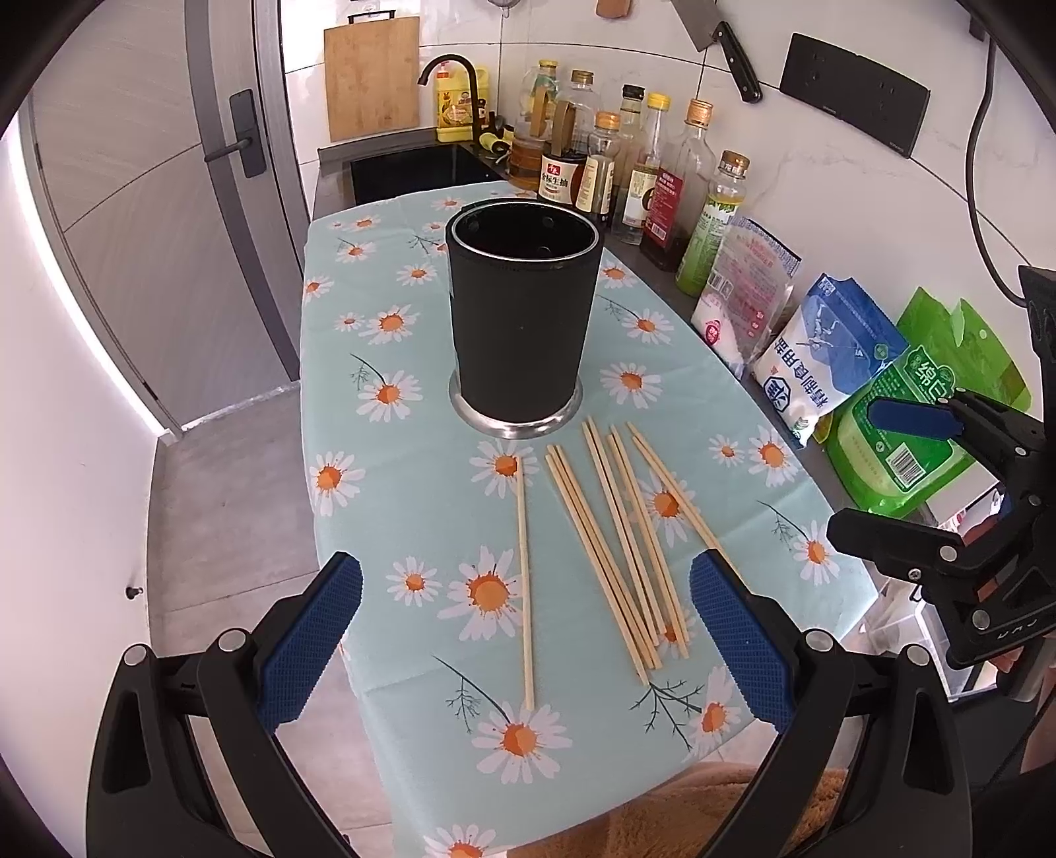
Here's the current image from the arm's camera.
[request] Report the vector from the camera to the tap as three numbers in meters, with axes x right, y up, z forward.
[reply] [-0.141, 0.880, 0.741]
